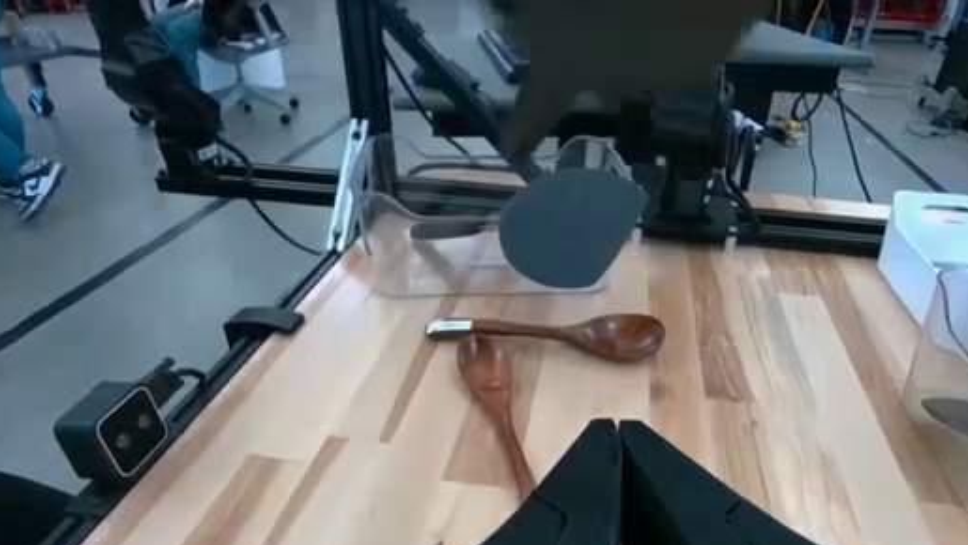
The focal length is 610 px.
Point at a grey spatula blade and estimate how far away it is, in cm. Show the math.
Position in the image: (570, 217)
Edge pixels: (529, 279), (601, 172)
Span in the image = √((601 − 529)² + (279 − 172)²) = 129 px
Real span ≈ 10.2 cm
Distance = focal length × real span / span in the image = 610 × 10.2 / 129 = 48.2 cm
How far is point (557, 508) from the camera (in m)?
0.070
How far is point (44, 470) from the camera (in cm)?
149.6
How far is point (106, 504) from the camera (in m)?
0.361
